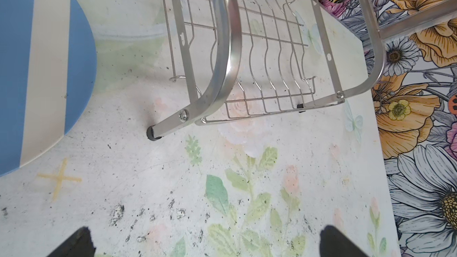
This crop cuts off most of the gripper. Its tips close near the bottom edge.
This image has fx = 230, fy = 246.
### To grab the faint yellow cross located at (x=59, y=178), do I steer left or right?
Left, that's it.

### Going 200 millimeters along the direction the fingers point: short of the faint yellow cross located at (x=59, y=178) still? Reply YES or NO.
NO.

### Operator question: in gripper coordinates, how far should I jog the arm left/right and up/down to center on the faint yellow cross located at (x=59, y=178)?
It's 129 millimeters left and 51 millimeters down in the gripper's frame.

